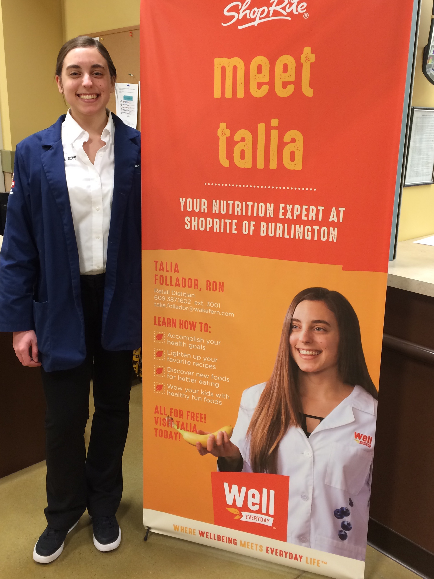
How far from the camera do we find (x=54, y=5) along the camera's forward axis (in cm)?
397

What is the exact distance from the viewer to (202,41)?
144 centimetres

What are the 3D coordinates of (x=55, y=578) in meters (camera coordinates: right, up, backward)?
(-0.52, -0.94, -1.73)

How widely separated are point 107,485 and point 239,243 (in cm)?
103

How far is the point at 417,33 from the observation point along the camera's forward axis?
67.0 inches

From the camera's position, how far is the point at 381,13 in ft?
4.17

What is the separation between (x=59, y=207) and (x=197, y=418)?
2.60ft

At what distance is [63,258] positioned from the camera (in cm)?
156

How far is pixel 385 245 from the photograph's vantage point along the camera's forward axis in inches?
55.1

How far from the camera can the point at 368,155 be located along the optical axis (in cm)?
136

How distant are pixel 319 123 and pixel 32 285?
99 centimetres

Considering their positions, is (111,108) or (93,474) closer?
(93,474)

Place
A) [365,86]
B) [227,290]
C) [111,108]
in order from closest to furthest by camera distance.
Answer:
1. [365,86]
2. [227,290]
3. [111,108]

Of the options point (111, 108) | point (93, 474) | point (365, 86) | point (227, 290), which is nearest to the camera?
point (365, 86)

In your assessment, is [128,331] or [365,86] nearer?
[365,86]

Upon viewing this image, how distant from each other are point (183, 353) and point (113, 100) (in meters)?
2.42

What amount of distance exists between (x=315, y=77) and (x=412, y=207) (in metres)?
0.89

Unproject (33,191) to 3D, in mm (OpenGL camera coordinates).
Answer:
(-541, 289, -1524)

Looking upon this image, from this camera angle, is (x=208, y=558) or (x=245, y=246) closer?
(x=245, y=246)

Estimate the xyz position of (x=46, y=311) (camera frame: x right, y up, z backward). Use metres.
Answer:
(-0.52, -0.07, -1.59)

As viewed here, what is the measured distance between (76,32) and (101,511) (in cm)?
346

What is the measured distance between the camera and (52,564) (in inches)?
70.3

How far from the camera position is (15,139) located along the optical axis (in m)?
4.08
